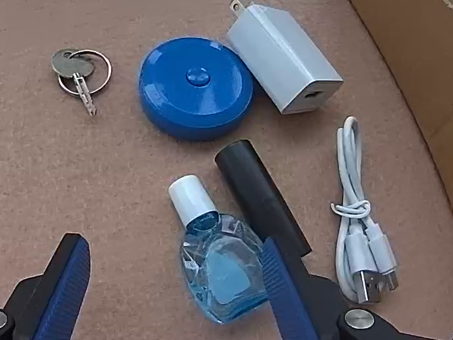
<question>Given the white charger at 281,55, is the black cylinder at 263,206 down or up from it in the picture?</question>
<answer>Down.</answer>
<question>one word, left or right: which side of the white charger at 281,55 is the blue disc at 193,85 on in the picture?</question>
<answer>Left.</answer>
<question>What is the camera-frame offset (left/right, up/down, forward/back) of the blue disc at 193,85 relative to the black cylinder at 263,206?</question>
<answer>Left by 2.5 cm, up by 4.7 cm, forward by 2.2 cm.</answer>
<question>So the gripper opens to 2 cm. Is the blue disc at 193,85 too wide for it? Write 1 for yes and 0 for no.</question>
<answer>1</answer>
